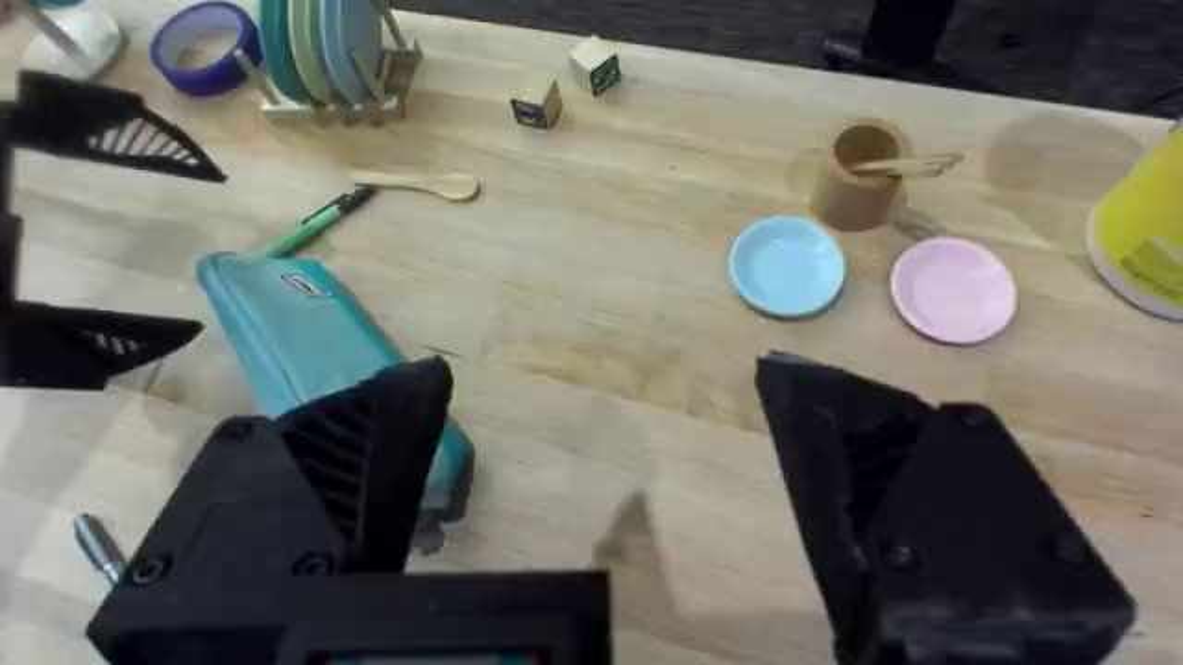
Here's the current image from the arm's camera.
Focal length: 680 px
<question>bag visible? Reply YES or NO.</question>
<answer>YES</answer>
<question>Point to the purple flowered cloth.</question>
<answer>I don't see the purple flowered cloth anywhere in the frame.</answer>
<question>Where in the image do you see a green pen, and how far from the camera (in millimeters)?</question>
<answer>(x=304, y=226), 540 millimetres</answer>
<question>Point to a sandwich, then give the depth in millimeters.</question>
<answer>I can't spot any sandwich.</answer>
<question>Locate the wooden cup with one point.</question>
<answer>(x=864, y=170)</answer>
<question>At which pixel can you see a plate rack, and how far away, in millimeters?</question>
<answer>(x=341, y=109), 581 millimetres</answer>
